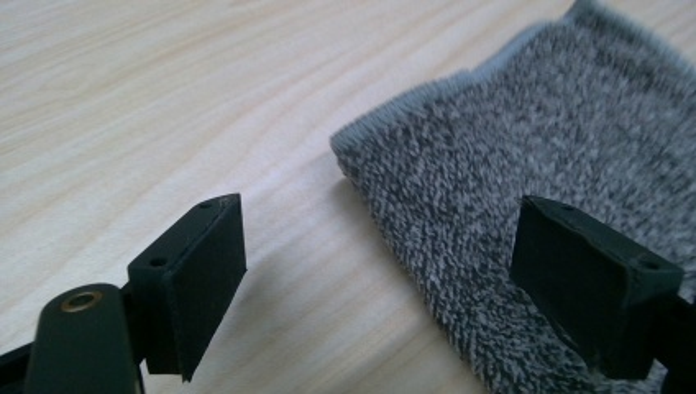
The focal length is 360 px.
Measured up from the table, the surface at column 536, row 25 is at 0 centimeters.
